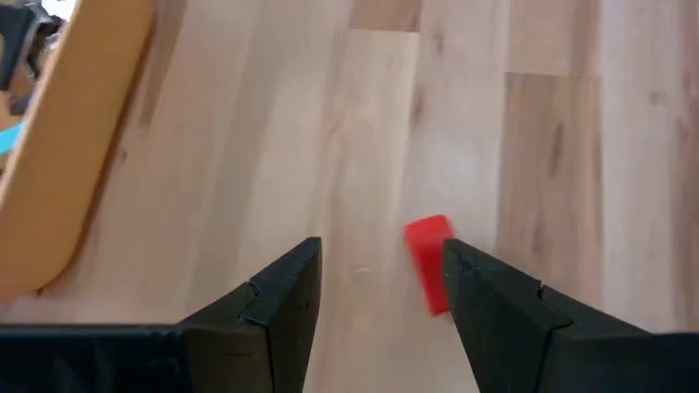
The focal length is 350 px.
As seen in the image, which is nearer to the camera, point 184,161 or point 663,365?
point 663,365

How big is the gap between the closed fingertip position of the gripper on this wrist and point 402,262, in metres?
0.050

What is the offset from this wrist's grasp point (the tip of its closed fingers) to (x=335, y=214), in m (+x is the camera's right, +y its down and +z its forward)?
(-0.017, -0.012, 0.055)

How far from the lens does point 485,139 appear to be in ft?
0.546

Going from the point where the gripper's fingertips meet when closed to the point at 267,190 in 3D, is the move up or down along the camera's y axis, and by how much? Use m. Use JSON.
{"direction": "up", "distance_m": 0.023}

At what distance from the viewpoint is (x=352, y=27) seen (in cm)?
18.7

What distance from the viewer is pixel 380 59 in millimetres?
181

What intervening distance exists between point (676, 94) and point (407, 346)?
169 mm

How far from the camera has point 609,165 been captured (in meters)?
0.158

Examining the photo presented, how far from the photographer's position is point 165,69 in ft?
0.629

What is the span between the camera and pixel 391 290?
154 millimetres

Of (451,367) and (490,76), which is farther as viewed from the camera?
(490,76)

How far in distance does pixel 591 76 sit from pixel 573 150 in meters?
0.039

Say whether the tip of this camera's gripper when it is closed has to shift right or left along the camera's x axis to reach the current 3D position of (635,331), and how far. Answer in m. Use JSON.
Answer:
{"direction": "right", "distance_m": 0.037}

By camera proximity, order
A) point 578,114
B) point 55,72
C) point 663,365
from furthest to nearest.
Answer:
point 578,114
point 55,72
point 663,365

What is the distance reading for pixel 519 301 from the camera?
6.7 cm

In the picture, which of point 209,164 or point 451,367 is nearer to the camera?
point 451,367

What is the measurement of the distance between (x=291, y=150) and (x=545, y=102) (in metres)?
0.125

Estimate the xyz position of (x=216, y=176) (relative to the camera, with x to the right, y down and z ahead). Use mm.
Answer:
(-67, -11, 175)

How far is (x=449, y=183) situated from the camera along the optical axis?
16.3 centimetres

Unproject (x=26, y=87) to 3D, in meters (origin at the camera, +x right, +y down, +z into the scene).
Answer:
(-0.164, -0.056, 0.177)

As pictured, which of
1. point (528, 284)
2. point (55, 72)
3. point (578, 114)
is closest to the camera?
point (528, 284)

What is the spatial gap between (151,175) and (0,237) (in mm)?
63

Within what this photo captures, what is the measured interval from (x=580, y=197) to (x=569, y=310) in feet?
0.372

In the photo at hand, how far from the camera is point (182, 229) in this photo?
0.556 ft

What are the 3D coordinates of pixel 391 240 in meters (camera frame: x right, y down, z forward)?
(0.018, 0.019, 0.159)

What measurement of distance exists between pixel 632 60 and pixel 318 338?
0.197 meters
